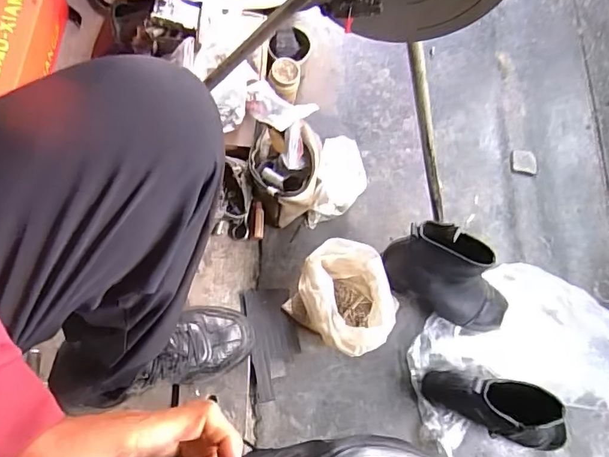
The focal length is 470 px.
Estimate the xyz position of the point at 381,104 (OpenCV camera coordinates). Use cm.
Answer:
(12.9, -21.5, 83.7)

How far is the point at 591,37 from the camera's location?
3.066ft

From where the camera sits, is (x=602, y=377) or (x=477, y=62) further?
(x=477, y=62)

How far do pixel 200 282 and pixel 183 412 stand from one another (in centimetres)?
41.6

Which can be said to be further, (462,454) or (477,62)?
(477,62)

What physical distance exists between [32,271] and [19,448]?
11.0cm

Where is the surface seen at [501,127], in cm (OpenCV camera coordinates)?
(34.0, -17.7, 86.9)

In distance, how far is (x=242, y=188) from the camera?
2.248ft

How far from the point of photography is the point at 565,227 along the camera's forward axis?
0.836 meters

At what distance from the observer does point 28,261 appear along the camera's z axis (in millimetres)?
299

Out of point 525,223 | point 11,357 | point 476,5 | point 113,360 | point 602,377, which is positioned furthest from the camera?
point 525,223

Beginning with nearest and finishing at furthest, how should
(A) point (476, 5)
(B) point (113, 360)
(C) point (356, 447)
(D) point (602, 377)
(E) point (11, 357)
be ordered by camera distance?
1. (E) point (11, 357)
2. (C) point (356, 447)
3. (A) point (476, 5)
4. (B) point (113, 360)
5. (D) point (602, 377)

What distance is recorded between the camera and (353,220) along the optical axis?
0.773m

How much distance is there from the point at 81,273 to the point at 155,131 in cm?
11.7

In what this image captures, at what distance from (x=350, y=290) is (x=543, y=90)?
531mm

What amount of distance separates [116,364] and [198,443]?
0.771 feet

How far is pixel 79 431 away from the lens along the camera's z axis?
272 millimetres

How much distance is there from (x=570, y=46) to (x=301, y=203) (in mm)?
619

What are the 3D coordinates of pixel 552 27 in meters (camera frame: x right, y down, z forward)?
(0.458, -0.374, 0.939)

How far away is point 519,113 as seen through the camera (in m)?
0.886

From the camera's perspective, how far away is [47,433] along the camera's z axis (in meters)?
0.267

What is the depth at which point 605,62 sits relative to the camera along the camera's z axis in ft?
3.047

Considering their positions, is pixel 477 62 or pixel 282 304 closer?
pixel 282 304
